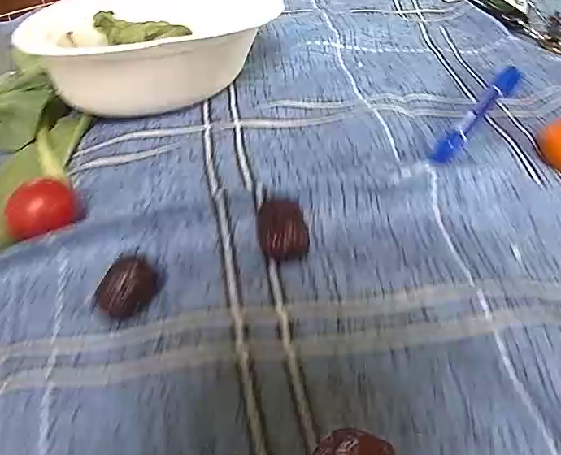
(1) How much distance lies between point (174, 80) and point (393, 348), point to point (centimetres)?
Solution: 17.2 cm.
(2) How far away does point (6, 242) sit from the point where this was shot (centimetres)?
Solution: 19.2 cm.
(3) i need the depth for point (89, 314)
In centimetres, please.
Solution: 17.5 cm.
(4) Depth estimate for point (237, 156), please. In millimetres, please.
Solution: 237 mm.
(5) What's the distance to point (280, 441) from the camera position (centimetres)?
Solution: 13.8 cm.
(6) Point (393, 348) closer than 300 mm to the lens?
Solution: Yes.
